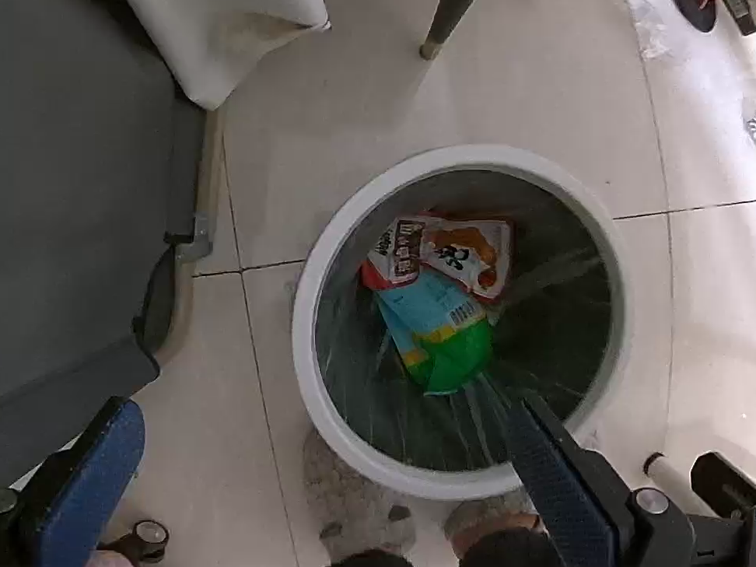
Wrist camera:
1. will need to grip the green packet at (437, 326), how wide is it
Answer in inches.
3.5
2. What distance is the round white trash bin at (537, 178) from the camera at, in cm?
29.0
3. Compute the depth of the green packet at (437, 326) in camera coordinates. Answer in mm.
434
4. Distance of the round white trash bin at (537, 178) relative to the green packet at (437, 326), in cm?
18.7
